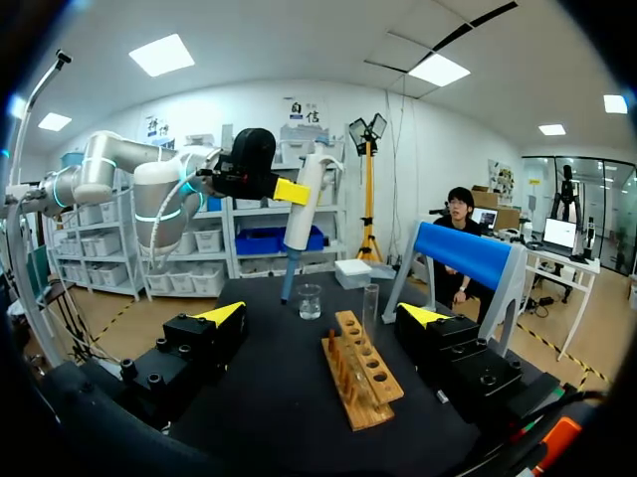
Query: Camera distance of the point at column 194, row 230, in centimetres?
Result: 216.6
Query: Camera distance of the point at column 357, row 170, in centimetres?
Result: 253.6
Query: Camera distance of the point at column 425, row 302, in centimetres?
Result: 57.6
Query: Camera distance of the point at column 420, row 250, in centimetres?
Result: 43.7
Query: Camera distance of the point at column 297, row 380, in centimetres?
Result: 32.2
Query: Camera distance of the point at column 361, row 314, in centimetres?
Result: 54.9
